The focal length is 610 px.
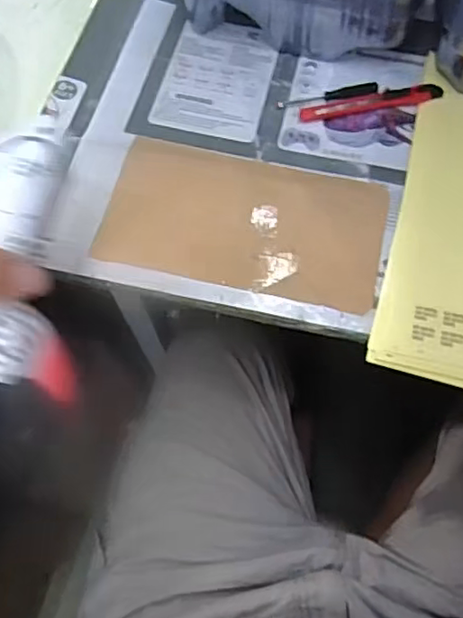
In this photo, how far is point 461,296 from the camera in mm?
425

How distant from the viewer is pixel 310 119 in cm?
49.7

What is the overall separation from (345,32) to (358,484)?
788mm

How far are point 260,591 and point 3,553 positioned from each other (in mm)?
504

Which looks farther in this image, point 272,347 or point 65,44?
point 272,347

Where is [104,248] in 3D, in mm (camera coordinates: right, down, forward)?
(-93, -45, 456)

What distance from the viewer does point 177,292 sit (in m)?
0.44

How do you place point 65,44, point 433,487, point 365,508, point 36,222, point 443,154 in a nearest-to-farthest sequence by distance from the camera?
point 36,222 < point 443,154 < point 65,44 < point 433,487 < point 365,508

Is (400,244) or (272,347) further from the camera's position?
(272,347)

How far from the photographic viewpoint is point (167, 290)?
43.8 centimetres

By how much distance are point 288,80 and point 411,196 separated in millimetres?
152

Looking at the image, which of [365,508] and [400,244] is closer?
[400,244]

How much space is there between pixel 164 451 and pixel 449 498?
274 millimetres

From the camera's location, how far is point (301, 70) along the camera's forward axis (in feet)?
1.70

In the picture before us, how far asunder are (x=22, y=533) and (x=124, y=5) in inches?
27.17

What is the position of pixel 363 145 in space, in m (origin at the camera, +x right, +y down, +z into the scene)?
(0.108, -0.134, 0.486)

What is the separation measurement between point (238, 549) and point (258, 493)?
50 millimetres

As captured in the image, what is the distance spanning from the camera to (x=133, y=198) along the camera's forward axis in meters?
0.47

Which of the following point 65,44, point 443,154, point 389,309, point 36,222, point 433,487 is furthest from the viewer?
point 433,487

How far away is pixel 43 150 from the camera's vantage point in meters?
0.34

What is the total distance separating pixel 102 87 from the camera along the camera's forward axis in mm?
511

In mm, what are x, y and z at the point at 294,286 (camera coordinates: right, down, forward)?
(46, -17, 439)

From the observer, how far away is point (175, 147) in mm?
487
